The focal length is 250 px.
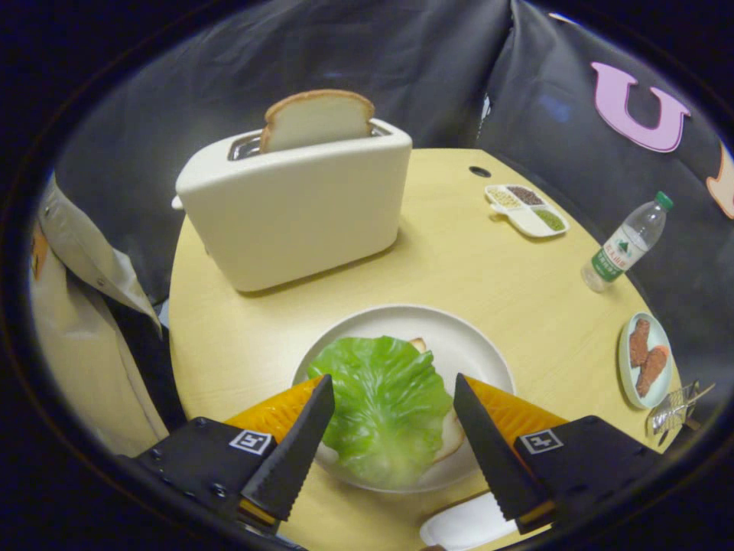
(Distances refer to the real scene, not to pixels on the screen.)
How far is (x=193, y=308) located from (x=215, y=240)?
140mm

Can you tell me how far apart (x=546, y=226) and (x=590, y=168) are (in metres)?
0.303

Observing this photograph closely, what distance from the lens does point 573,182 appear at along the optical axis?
442mm

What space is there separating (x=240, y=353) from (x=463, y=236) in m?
0.339

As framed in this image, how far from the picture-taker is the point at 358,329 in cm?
23.0

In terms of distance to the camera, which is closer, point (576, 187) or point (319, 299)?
point (319, 299)

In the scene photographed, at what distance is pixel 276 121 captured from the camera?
0.444ft

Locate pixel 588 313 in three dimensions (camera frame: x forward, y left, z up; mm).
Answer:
(262, -327, -62)

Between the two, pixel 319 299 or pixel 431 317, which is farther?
pixel 319 299

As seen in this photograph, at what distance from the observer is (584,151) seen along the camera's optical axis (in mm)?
365

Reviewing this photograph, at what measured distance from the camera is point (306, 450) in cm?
8.0

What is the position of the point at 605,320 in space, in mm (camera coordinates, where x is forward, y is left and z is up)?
(253, -371, -78)

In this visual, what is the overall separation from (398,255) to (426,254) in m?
0.037

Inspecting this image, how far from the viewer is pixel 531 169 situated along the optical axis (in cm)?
54.8

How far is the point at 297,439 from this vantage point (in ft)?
0.250

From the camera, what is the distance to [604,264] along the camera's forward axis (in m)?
0.255

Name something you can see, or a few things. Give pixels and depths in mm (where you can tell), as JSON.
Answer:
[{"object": "leafy greens", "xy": [385, 401]}, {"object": "toaster", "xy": [290, 207], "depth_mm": 189}, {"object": "plate", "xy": [465, 337], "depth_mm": 222}, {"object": "bread", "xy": [452, 436], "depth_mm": 163}]

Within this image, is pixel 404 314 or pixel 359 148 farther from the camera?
pixel 404 314
